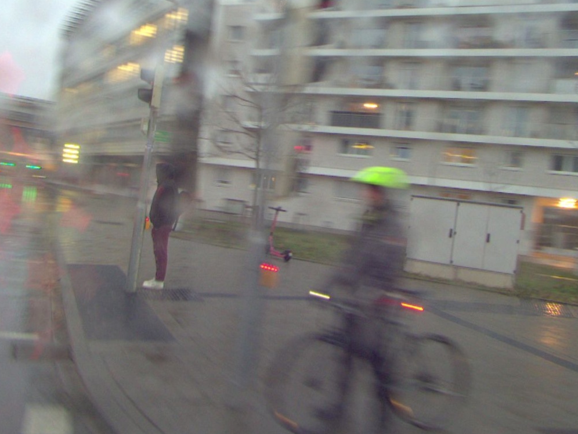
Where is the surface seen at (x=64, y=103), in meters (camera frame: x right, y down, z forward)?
(-25.91, -12.54, 64.97)

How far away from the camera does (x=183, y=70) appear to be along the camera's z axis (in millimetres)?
49520

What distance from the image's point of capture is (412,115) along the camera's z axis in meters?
45.4

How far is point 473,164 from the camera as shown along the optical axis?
1526 inches

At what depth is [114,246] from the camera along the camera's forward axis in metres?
13.4

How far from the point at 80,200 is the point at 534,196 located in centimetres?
4977

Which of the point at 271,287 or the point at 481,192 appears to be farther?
the point at 481,192

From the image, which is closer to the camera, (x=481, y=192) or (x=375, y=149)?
(x=481, y=192)

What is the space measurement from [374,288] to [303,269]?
878 cm

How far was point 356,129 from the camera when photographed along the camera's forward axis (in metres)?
41.2

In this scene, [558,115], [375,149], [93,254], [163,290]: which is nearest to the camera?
[163,290]

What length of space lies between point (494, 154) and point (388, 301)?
36.7 m

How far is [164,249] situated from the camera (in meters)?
8.60

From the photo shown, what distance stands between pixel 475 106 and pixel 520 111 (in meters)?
2.81

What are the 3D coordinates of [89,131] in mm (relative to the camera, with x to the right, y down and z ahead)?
(-23468, -9639, 66314)

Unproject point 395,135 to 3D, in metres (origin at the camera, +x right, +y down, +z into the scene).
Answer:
(7.41, -5.50, 40.12)

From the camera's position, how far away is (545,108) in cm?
3681

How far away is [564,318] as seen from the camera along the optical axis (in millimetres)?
10279

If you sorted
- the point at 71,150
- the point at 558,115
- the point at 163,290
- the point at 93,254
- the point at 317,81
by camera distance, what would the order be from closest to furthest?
the point at 317,81 < the point at 163,290 < the point at 93,254 < the point at 558,115 < the point at 71,150

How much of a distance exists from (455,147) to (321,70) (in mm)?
36966

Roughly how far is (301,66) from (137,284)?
16.9ft

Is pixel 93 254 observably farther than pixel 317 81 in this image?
Yes

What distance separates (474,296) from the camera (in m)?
13.5
